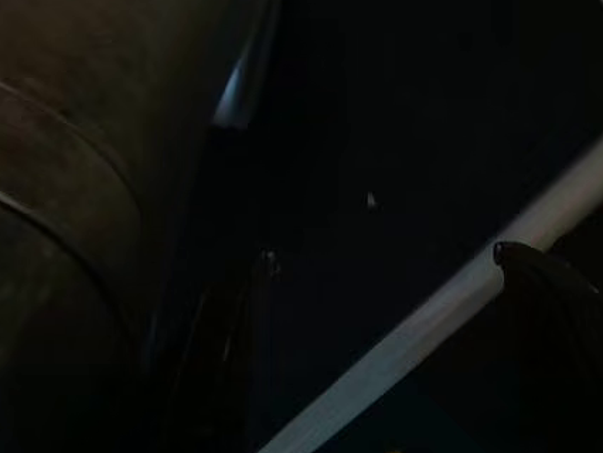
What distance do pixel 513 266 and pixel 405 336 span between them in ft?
1.664

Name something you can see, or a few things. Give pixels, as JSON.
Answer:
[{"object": "dark rounded bin", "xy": [26, 135]}]

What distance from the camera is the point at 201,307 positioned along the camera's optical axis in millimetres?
86

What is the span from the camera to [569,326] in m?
0.079

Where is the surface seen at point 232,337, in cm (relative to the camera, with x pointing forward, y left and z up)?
(8.2, 0.9, -1.5)

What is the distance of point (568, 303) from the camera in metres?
0.082

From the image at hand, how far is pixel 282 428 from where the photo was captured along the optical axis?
0.661 metres

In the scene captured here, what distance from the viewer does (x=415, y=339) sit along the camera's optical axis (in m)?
0.589

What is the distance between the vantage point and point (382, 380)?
0.616m

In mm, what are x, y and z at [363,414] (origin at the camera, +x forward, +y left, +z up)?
(640, -68, -204)

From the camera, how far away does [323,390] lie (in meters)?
0.634

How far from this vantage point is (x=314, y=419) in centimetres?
65.1
